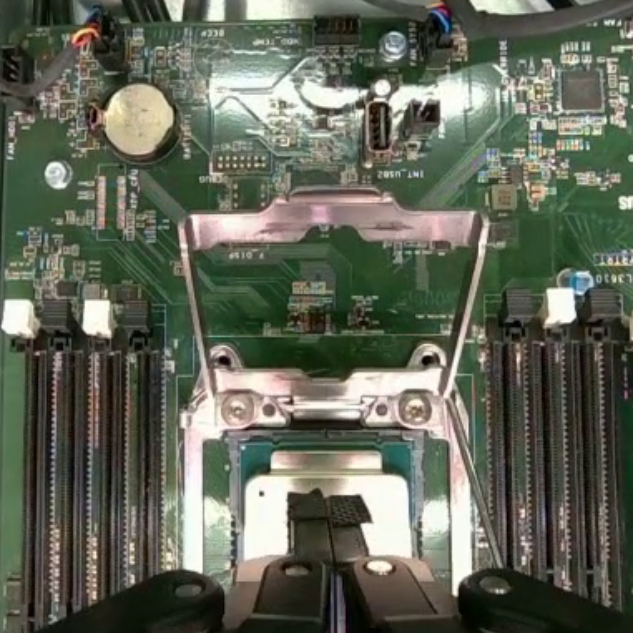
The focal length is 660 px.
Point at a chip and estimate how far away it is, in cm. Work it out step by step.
Location: (579, 85)
Edges: (560, 90), (602, 90)
Apparent size = 602 - 560 = 42 px
Actual size ≈ 1.1 cm
Depth = focal length * actual size / apparent size = 660 * 1.1 / 42 = 17.3 cm
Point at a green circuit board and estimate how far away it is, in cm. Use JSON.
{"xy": [620, 157], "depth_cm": 18.0}
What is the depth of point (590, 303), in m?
0.16
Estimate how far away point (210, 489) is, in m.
0.17
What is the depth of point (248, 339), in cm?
18.0
